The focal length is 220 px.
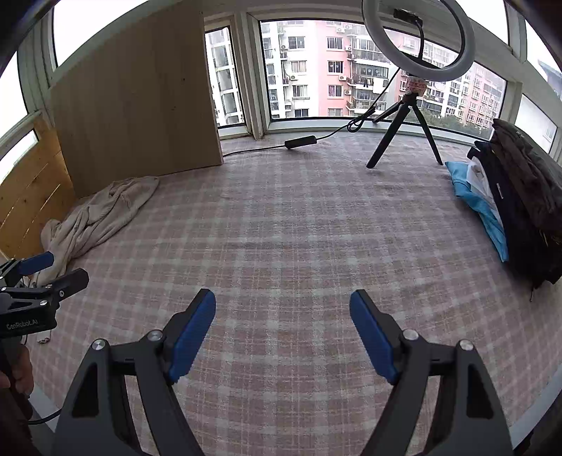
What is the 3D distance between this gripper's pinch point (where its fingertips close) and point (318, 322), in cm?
11.2

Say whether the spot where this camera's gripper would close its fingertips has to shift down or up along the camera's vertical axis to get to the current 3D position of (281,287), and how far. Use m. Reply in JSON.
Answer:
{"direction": "down", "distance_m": 0.027}

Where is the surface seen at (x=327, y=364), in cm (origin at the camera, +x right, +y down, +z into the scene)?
(4.7, 13.2, 18.5)

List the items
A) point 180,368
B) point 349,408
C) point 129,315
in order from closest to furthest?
point 180,368
point 349,408
point 129,315

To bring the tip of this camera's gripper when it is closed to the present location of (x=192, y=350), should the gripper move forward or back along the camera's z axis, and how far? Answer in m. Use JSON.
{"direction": "back", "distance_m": 0.051}

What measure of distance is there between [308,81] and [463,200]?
460 millimetres

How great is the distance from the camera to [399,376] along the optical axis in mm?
53

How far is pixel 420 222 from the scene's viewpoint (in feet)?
0.951

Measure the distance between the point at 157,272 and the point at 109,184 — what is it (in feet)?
1.353

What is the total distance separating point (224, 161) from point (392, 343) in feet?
1.535

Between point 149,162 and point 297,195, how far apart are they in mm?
372

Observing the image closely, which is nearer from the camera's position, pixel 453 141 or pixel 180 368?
pixel 180 368

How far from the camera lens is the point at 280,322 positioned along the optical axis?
0.221m

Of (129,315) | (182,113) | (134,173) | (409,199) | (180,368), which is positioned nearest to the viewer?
(180,368)

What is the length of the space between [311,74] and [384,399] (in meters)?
0.642

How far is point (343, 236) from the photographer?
28.8cm

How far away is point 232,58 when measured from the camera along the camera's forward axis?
0.387 meters

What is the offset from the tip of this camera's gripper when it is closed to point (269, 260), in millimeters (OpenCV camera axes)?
(-15, -2, 146)

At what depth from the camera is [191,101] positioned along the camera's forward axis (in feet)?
1.173

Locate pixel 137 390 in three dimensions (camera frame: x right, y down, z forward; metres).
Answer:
(-0.173, 0.190, 0.164)

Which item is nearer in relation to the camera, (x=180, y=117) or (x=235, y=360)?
(x=235, y=360)

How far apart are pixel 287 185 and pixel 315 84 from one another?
12.75 inches

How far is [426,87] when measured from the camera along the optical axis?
273 mm

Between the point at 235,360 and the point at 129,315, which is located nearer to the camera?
the point at 235,360

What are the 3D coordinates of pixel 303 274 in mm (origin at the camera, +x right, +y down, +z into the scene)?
(28, 49, 258)

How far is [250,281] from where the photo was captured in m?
0.257

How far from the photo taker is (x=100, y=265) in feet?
0.962
